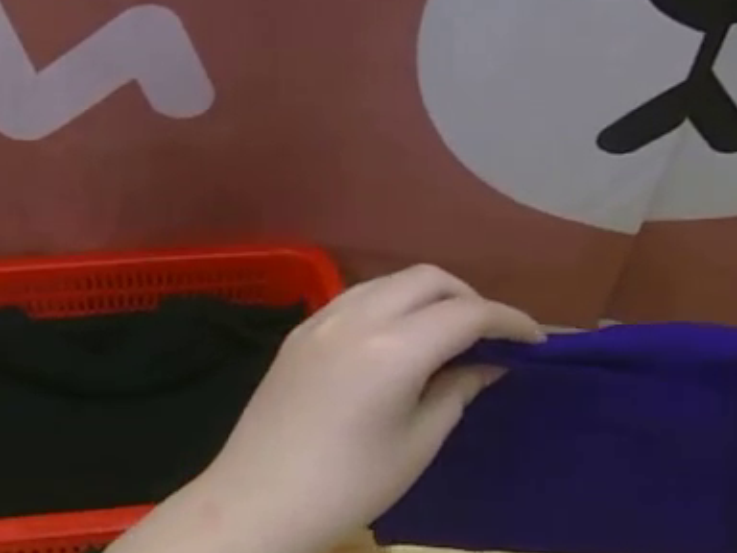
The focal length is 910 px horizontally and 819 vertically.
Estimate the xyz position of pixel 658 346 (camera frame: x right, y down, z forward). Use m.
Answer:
(0.109, 0.030, 0.366)

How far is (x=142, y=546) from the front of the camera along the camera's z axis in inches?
11.59

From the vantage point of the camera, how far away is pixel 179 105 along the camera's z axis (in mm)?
571

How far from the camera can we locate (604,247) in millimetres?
668

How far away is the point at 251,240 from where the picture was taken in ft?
2.12

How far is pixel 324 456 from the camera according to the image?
0.967 ft

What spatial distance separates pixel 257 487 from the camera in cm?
29.3

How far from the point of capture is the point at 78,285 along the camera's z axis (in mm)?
619

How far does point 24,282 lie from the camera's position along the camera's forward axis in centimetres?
60.4

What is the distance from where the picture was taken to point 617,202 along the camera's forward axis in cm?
63.6

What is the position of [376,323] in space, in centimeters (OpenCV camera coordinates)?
(0.2, 1.8, 30.7)

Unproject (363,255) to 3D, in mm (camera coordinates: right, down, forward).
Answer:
(-5, -16, 662)
